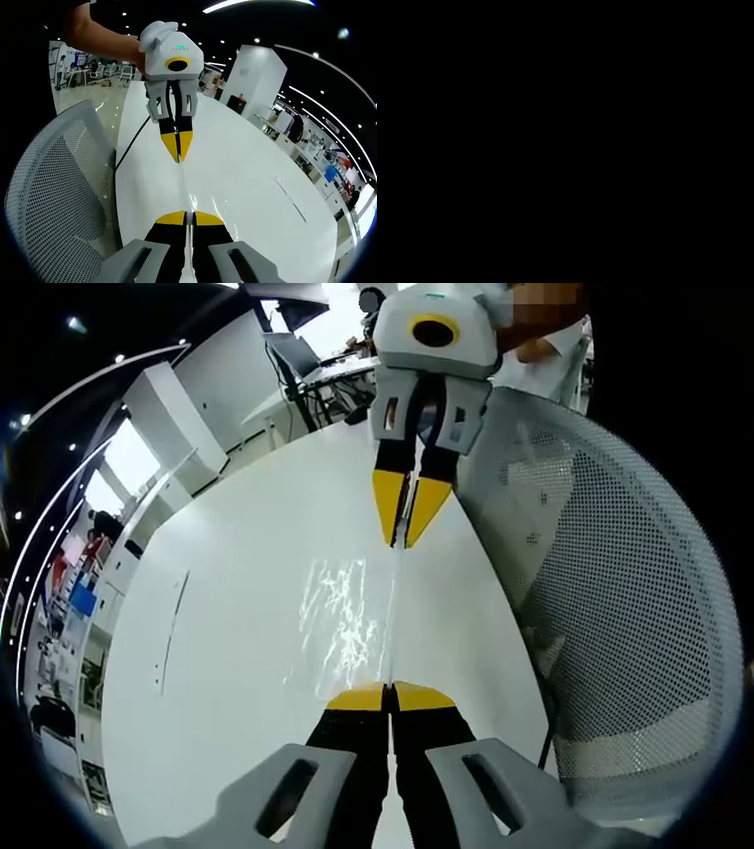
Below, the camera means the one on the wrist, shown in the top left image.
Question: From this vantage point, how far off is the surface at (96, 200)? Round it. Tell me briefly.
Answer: The surface at (96, 200) has a depth from the camera of 17 centimeters.

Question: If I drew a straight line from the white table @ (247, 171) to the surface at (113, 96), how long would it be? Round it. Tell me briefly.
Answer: As the crow flies, the white table @ (247, 171) to the surface at (113, 96) is 383 centimeters.

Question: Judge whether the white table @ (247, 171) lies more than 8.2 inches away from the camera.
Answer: Yes.

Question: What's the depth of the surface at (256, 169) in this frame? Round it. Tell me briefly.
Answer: Along the camera's viewing axis, the surface at (256, 169) is 47 centimeters out.

